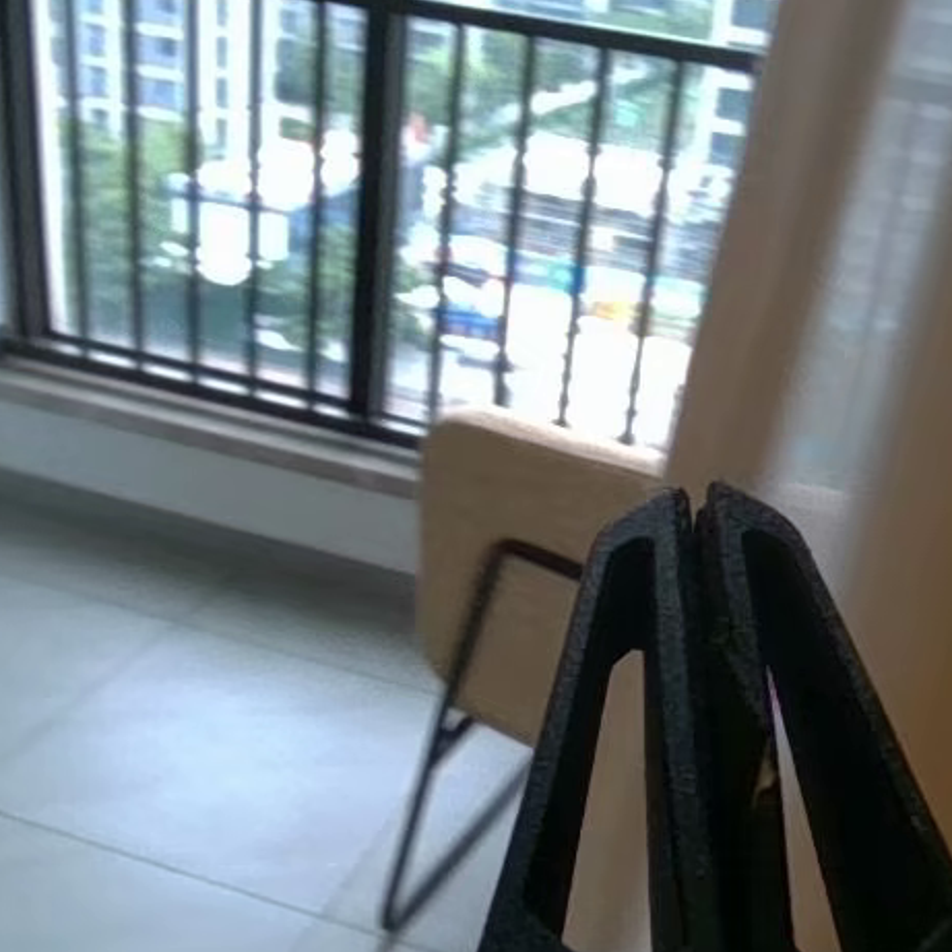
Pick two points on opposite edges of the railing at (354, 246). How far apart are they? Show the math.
Real size ≈ 78.4 cm
Opposite edges: (327, 423), (393, 1)
Size in pixels = √((393 − 327)² + (423 − 1)²) = 427 px
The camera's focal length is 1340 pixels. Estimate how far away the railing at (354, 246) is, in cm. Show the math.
Distance from the camera = focal length × real size ÷ size in pixels = 1340 × 78.4 ÷ 427 = 246.0 cm
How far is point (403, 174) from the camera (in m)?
2.344
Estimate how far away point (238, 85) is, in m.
2.354
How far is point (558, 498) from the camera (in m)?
1.414
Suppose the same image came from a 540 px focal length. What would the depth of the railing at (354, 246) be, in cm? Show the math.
Distance from the camera = focal length × real size ÷ size in pixels = 540 × 78.4 ÷ 427 = 99.1 cm
